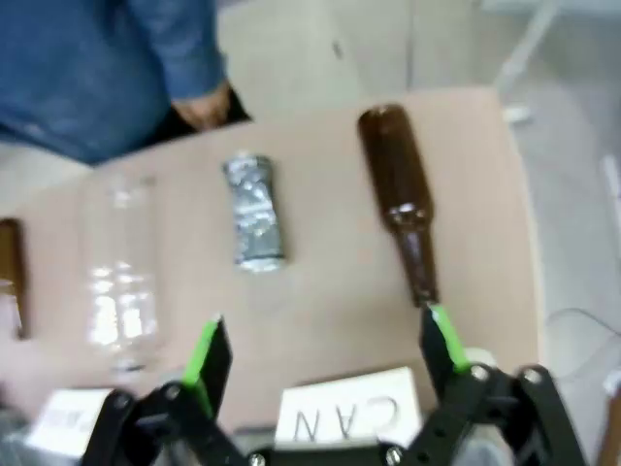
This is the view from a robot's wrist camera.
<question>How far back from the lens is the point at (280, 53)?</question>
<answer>52.9in.</answer>
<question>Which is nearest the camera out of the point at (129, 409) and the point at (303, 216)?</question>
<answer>The point at (129, 409).</answer>
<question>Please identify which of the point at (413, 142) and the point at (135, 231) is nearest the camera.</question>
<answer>The point at (413, 142).</answer>
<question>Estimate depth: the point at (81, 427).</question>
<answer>12.7in.</answer>
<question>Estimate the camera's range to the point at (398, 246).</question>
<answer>13.1in.</answer>
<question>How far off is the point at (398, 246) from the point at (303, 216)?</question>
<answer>4.3in.</answer>
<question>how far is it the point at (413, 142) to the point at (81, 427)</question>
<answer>19.7in.</answer>
